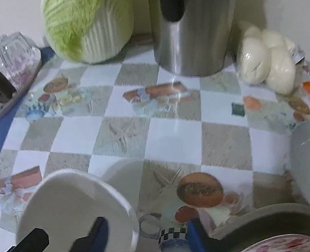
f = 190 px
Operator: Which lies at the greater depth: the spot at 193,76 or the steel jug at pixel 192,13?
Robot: the spot at 193,76
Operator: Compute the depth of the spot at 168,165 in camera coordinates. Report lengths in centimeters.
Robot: 21.7 centimetres
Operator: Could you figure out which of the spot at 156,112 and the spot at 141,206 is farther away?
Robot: the spot at 156,112
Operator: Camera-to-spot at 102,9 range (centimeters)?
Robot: 23.4 centimetres
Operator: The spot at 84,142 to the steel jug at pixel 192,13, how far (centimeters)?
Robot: 22.8 centimetres
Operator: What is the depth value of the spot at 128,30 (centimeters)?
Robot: 30.9 centimetres
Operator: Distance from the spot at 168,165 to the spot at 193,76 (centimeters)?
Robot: 16.2 centimetres
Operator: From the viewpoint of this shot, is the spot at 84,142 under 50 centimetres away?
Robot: yes
